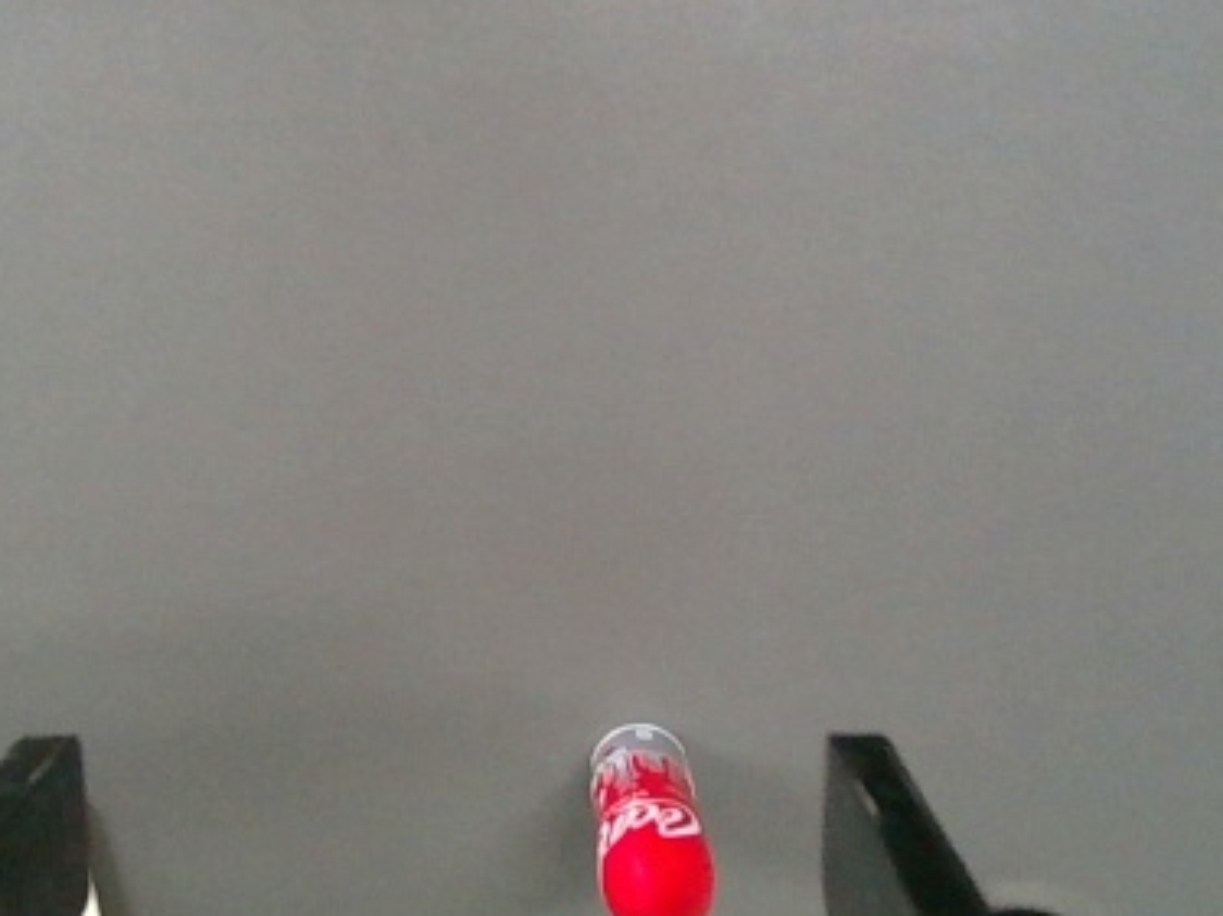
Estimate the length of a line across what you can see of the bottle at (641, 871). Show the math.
Actual size ~ 5.3 cm
Opposite edges: (597, 875), (714, 865)
Size in the image = sqrt((714 - 597)**2 + (875 - 865)**2) = 117 px
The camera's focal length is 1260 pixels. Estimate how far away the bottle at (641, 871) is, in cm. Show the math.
Depth = focal length * actual size / size in the image = 1260 * 5.3 / 117 = 57.1 cm
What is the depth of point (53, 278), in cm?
64.8
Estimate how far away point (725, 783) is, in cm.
67.9
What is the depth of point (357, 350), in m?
0.653
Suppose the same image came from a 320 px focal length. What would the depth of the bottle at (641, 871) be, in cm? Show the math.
Depth = focal length * actual size / size in the image = 320 * 5.3 / 117 = 14.5 cm
